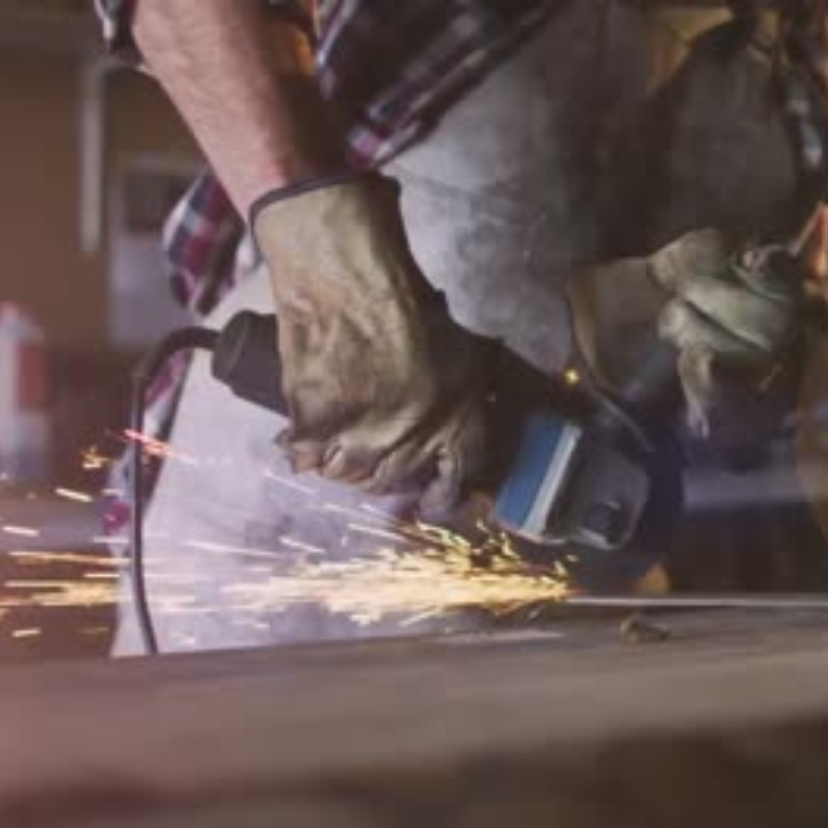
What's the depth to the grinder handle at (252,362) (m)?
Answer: 1.42 meters
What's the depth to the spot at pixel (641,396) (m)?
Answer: 1.51 meters
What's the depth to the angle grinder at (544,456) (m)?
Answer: 1.42 meters
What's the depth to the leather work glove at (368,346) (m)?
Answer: 1.37 meters
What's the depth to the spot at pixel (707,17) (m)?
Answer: 1.59 meters
